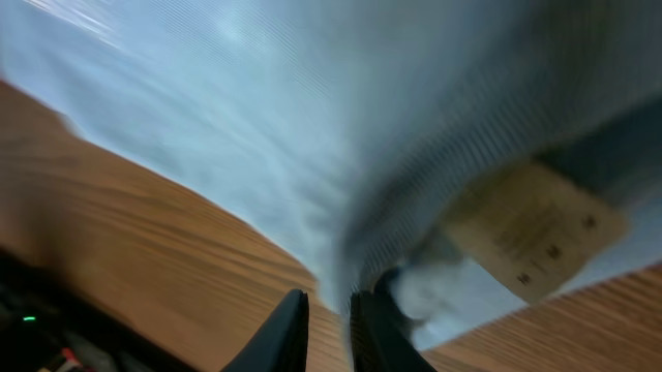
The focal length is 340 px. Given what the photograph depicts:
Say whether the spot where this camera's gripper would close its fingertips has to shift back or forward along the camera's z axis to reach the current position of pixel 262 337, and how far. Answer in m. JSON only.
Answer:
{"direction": "back", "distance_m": 0.029}

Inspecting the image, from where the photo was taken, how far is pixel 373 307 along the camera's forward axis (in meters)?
0.079

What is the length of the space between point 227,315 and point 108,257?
0.122m

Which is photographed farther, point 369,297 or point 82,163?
point 82,163

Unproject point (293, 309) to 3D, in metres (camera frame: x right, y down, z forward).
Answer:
(-0.008, 0.029, 0.078)

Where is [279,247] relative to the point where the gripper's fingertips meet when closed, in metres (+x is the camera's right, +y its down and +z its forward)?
(-0.025, -0.002, 0.083)

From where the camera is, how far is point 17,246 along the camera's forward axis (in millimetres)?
362

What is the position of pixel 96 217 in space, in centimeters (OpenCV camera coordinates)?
(-17.4, 2.5, 25.1)

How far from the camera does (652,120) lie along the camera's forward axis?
8.7 centimetres

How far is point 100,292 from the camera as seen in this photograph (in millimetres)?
325

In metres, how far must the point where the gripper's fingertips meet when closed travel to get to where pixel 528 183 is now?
0.068

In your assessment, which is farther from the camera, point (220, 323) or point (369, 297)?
point (220, 323)

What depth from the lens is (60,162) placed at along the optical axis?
23.5 cm

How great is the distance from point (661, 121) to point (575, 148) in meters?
0.019

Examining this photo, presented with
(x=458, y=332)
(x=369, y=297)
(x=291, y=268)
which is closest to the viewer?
(x=369, y=297)

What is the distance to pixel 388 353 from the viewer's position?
0.059 metres

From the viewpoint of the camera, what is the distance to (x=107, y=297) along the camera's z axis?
0.321 metres

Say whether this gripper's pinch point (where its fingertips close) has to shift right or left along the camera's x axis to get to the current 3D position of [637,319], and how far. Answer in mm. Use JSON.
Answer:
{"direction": "right", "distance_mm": 108}

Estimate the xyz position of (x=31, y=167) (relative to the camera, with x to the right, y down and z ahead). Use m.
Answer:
(-0.229, -0.013, 0.257)

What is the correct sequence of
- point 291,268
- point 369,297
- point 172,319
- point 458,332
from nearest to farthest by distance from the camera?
1. point 369,297
2. point 458,332
3. point 291,268
4. point 172,319

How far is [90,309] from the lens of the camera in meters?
0.358

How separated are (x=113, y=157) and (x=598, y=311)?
0.253 metres

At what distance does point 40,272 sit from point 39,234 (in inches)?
3.38

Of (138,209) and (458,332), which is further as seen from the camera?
(138,209)

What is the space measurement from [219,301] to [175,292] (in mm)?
47

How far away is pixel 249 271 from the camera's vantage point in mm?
201

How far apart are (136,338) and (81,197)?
17.3 cm
